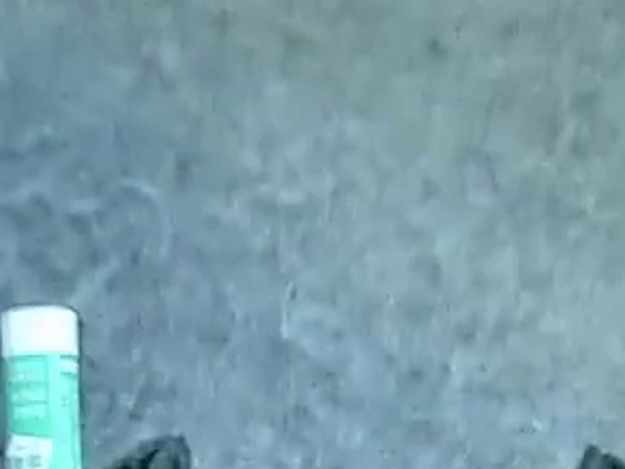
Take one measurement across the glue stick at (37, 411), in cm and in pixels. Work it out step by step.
Physical size: about 1.9 cm
Edges: (5, 411), (80, 411)
Apparent size = 80 - 5 = 75 px
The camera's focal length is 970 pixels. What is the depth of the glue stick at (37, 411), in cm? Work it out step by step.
Distance from the camera = focal length * physical size / apparent size = 970 * 1.9 / 75 = 24.6 cm
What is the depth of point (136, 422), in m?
0.26
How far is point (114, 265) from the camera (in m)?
0.27
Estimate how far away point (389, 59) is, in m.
0.28
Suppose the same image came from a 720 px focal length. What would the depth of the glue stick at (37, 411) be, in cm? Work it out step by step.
Distance from the camera = focal length * physical size / apparent size = 720 * 1.9 / 75 = 18.2 cm
